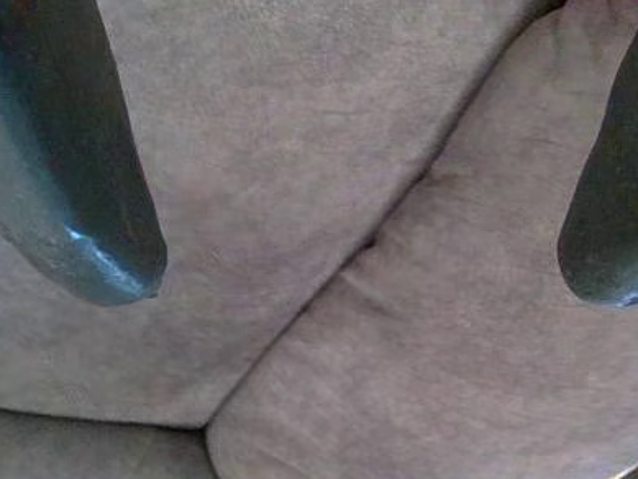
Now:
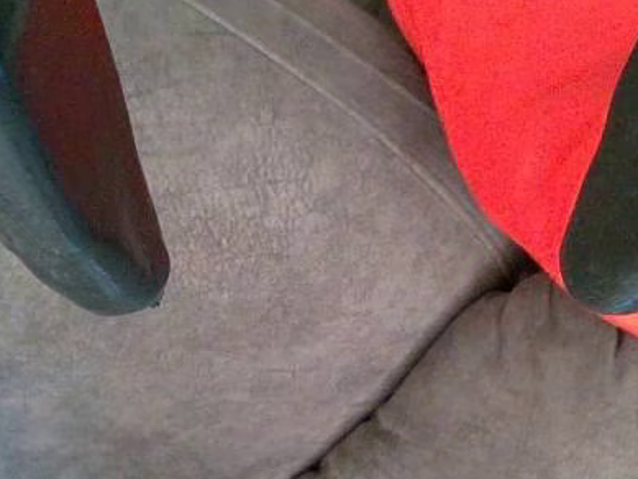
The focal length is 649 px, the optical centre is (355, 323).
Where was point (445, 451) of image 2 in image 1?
[505, 175]
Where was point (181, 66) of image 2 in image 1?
out of view
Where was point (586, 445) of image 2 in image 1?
out of view
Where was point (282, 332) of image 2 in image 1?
[335, 63]
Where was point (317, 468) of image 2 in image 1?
[372, 243]
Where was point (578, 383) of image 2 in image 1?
out of view
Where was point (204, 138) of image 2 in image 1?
out of view
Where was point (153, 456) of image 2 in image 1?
[213, 226]
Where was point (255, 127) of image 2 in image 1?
out of view
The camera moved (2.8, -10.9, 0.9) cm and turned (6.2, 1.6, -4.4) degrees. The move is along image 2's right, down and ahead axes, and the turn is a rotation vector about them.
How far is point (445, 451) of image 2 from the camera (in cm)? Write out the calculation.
In image 1: (505, 175)
Lens distortion: small
Corrected for the turn = (505, 175) rotated by (-6.2, -1.6, 4.4) degrees = (492, 259)
Disparity in y = 259 - 451 = -192 px
Pixels from centre = 259 - 323 = -64 px
Depth = (focal length × move down - pixels from centre × move ahead) / disparity = (649 × (-10.9) - (-64) × 0.9) / (-192) = (-7074.1 - (-57.6)) / (-192) = -7016.5 / (-192) = 36.5 cm
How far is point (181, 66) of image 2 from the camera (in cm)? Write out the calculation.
In image 1: out of view, so can't triangulate
Depth ≈ 28.8 cm
